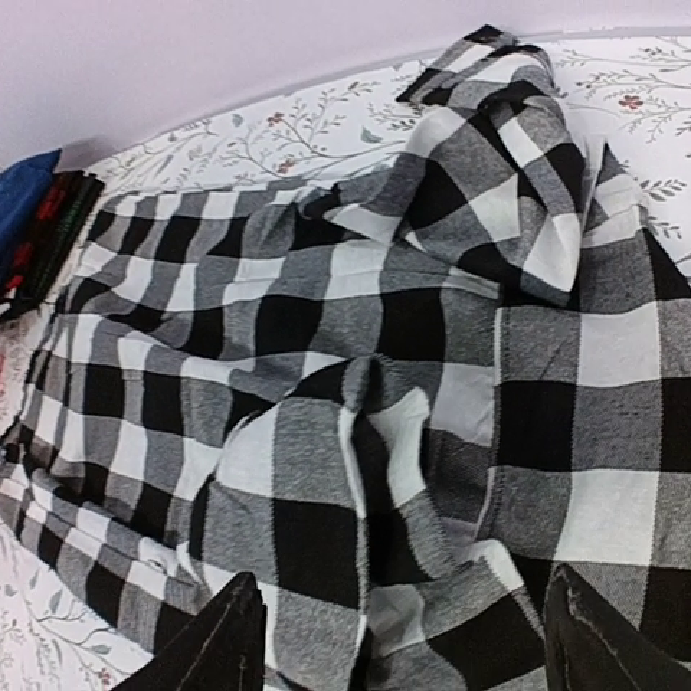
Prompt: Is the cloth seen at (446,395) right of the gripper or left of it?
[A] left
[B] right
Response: B

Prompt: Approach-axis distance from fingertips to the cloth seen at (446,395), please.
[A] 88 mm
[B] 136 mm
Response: B

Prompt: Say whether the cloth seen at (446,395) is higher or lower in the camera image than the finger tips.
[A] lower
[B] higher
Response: B

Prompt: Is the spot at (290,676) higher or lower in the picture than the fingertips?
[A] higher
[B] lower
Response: B

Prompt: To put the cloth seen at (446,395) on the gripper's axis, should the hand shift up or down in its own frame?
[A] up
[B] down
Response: B

